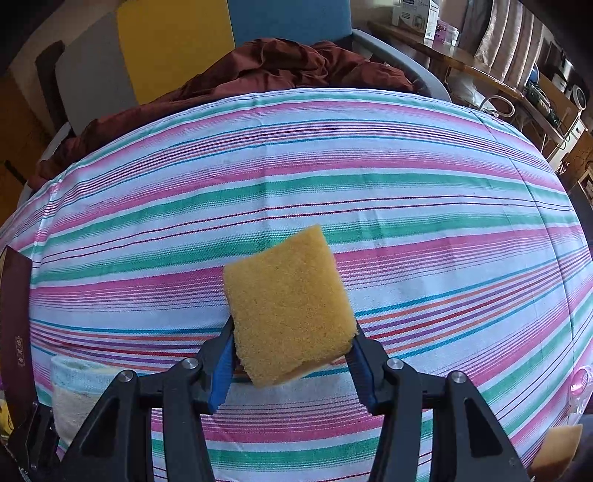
How far should the jaws open to grab the yellow sponge?
(a) 5.3 cm (b) 2.8 cm (c) 1.5 cm
Answer:
(a)
Which is closer to the camera if you compare the yellow sponge and the dark red garment @ x=264, y=64?
(a) the yellow sponge (b) the dark red garment
Answer:
(a)
Based on this photo, what's the distance between the yellow sponge @ x=287, y=297 and the dark red garment @ x=264, y=64?
(a) 86.5 cm (b) 42.9 cm (c) 352.0 cm (d) 174.5 cm
Answer:
(b)
